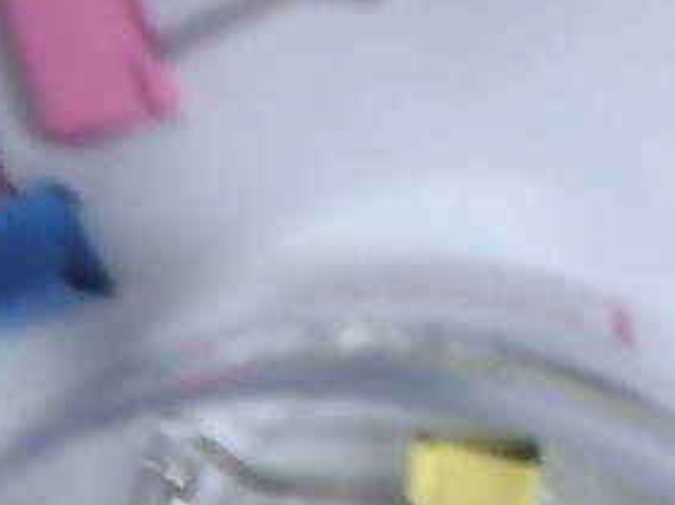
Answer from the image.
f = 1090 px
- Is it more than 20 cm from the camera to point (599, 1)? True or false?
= False.
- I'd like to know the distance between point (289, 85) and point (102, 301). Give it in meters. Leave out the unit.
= 0.037
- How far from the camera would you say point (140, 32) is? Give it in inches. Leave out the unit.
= 5.4
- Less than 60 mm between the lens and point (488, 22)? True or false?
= False.
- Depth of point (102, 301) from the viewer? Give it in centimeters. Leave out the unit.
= 14.2
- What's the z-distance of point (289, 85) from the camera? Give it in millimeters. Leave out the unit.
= 134
